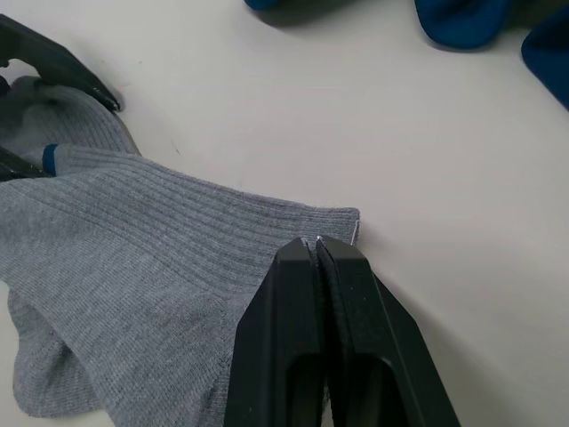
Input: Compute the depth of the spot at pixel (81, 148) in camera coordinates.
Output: 17.6 centimetres
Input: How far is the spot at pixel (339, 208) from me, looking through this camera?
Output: 12.1 centimetres
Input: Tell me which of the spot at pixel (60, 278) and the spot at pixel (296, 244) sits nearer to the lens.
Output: The spot at pixel (296, 244)
